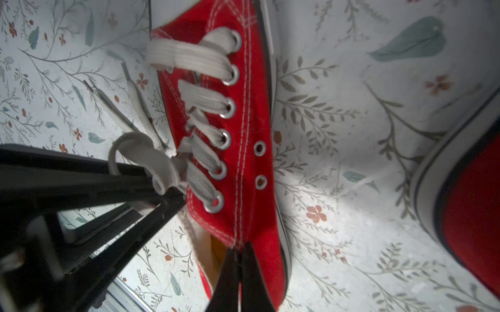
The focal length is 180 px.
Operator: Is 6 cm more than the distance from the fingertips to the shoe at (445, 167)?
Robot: no
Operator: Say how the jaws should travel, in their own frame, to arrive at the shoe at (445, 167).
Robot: right 9.8 cm, up 4.4 cm, forward 1.2 cm
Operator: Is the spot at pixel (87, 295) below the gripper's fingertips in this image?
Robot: yes
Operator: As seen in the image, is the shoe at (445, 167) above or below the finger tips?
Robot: above
